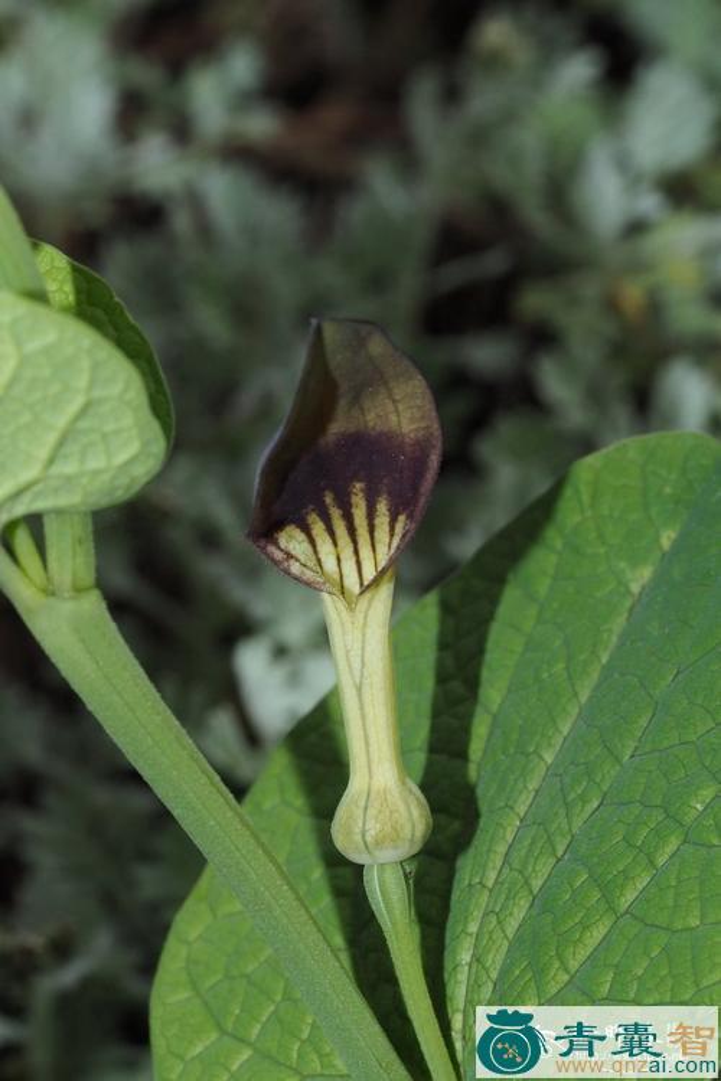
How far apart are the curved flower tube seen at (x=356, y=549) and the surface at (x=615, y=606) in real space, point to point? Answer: roughly 4.4 centimetres
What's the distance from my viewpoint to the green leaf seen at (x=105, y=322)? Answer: roughly 17.7 centimetres
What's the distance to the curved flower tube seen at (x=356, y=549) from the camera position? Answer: roughly 16.9 centimetres
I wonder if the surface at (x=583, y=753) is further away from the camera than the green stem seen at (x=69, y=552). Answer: yes
